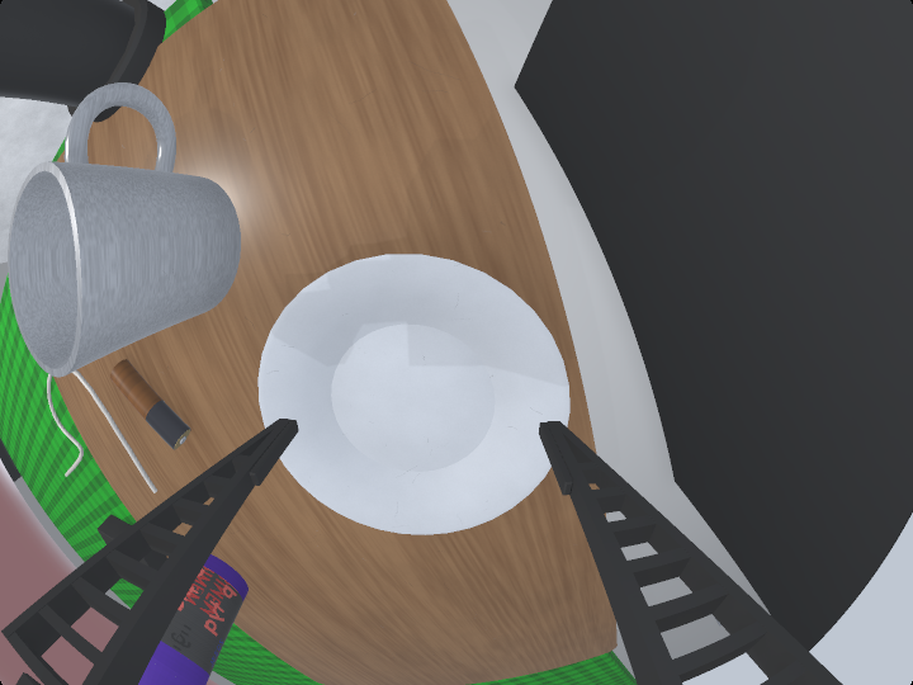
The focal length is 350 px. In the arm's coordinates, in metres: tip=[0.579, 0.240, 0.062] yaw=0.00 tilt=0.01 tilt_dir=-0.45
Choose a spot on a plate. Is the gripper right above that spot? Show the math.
Plate: at (414, 393)
Going straight down, the gripper lands at: (423, 378)
Error right in the image ≈ -0.005 m
Error up in the image ≈ -0.007 m
Image right, in the arm's axes = (cos(yaw), sin(yaw)) = (cos(0.00), sin(0.00)) = (1.000, 0.000)
Image up, in the arm's axes = (-sin(yaw), cos(yaw)) = (0.000, 1.000)
Move = error right * image right + error up * image up = -0.005 * (1.000, 0.000) + (-0.007) * (0.000, 1.000) = (-0.005, -0.007) m
New position = tip + move = (0.579, 0.240) + (-0.005, -0.007) = (0.574, 0.233) m
Distance to move = sqrt((-0.005)^2 + (-0.007)^2) = 0.009 m
Lined up (within 0.02 m)? 0.009 < 0.02, so yes
